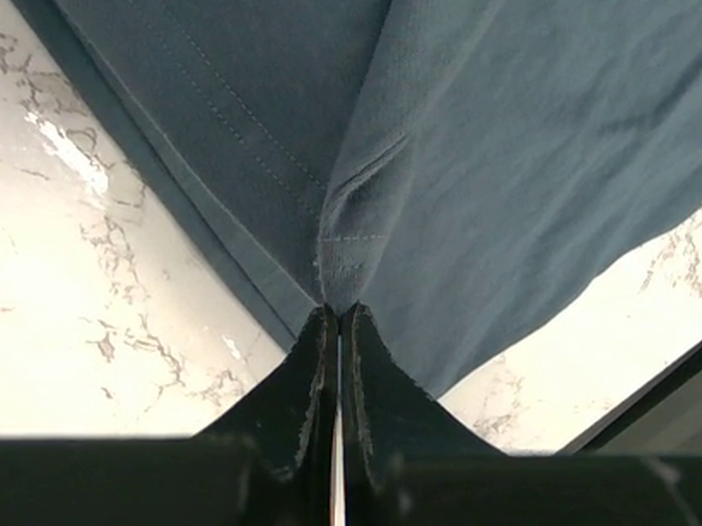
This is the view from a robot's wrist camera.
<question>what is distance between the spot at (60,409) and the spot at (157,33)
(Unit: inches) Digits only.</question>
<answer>5.8</answer>
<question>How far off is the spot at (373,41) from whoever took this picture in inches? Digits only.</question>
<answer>7.6</answer>
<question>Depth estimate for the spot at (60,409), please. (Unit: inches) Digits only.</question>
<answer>9.9</answer>
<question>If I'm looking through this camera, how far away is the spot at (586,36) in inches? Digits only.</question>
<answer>10.6</answer>
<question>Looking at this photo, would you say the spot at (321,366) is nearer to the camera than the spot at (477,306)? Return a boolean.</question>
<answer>True</answer>
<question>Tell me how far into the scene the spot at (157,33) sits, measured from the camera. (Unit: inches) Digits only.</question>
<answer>7.1</answer>
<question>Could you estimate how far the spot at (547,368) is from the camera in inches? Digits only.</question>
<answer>15.2</answer>
